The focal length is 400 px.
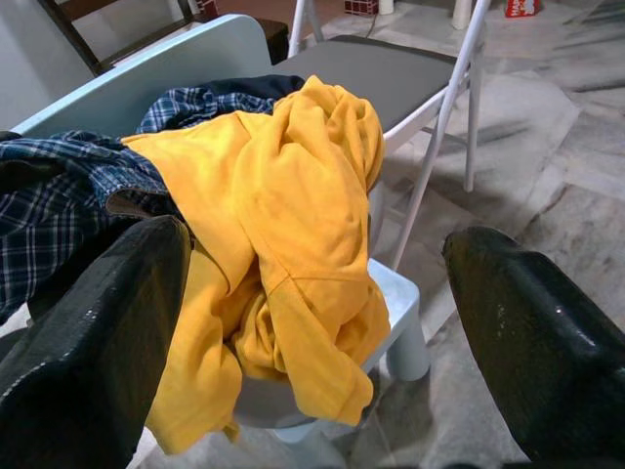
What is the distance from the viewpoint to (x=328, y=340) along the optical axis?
0.821ft

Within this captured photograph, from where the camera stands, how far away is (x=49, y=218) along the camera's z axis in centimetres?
27.1

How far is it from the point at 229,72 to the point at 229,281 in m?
0.388

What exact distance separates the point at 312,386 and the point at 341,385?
18mm

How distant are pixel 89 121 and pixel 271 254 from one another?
0.334m

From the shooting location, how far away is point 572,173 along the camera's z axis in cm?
113.2

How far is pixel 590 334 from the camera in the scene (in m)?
0.059

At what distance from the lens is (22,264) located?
0.868 feet

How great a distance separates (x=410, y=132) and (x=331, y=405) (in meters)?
0.565

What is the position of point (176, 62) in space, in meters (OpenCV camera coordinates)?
(-0.171, -0.212, 0.503)

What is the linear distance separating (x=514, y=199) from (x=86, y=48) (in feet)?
4.100

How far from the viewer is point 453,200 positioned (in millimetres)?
1130

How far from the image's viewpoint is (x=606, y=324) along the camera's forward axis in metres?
0.060

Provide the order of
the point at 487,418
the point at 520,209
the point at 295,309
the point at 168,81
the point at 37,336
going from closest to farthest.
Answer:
the point at 37,336 → the point at 295,309 → the point at 168,81 → the point at 487,418 → the point at 520,209

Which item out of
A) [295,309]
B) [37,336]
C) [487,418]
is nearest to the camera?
[37,336]

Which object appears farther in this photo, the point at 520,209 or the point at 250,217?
the point at 520,209

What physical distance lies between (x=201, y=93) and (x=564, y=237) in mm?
951

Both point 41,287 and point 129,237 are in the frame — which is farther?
point 41,287

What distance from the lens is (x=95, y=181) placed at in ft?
0.890

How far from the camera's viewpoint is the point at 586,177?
111.6 centimetres

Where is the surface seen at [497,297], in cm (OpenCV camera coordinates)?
(3.6, 1.3, 7.7)

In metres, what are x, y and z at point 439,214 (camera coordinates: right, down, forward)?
(0.356, -0.042, 1.105)
